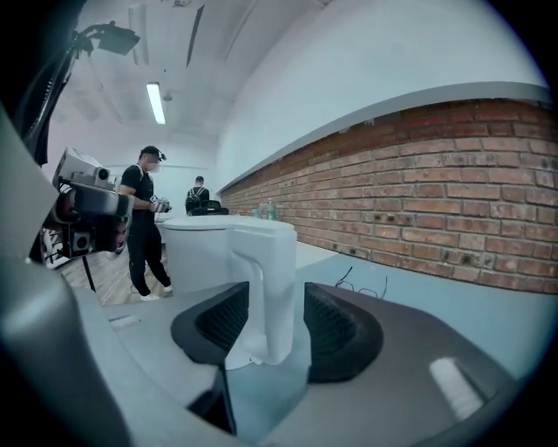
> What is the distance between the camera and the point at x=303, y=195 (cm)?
~88.7 centimeters
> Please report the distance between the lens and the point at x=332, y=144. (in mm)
~669 millimeters
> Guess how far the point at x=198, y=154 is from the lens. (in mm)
~2990 millimeters
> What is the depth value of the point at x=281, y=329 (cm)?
~10.4 centimeters
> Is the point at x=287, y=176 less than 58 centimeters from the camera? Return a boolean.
False
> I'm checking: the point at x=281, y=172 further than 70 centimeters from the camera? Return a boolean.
True
